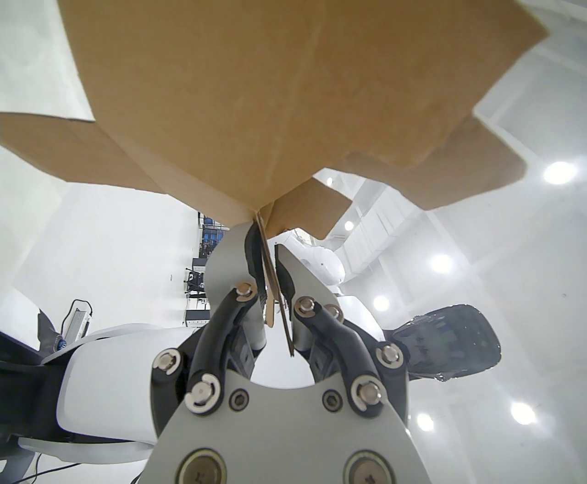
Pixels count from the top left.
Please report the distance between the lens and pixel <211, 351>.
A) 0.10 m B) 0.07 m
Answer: B)
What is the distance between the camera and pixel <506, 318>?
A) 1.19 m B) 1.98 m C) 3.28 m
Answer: C)
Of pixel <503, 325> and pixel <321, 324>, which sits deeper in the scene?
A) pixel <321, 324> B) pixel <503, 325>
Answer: B)
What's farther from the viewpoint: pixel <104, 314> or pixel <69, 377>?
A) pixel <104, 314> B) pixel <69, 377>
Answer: A)
